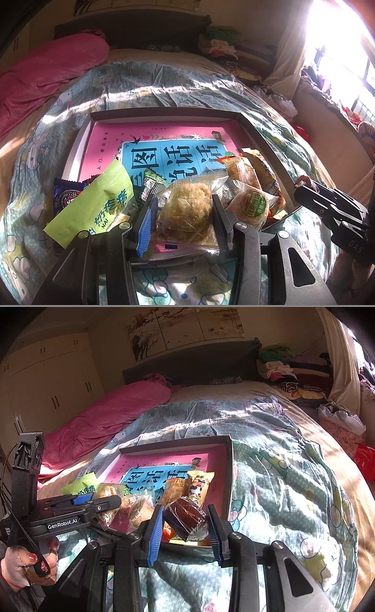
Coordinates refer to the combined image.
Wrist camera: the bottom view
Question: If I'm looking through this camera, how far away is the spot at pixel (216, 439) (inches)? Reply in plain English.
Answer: The z-distance from the camera to the spot at pixel (216, 439) is 11.5 in.

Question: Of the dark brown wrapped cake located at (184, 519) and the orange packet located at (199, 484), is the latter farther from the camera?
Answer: Yes.

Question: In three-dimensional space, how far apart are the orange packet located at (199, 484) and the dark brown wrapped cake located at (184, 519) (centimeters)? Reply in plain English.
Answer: From the orange packet located at (199, 484) to the dark brown wrapped cake located at (184, 519) it is 7.9 cm.

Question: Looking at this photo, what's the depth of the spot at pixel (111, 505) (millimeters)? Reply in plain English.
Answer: The spot at pixel (111, 505) sits 166 mm from the camera.

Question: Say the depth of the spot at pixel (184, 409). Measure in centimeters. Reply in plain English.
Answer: The estimated depth of the spot at pixel (184, 409) from the camera is 56.1 cm.

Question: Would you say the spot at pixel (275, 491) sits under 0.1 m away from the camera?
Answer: No.

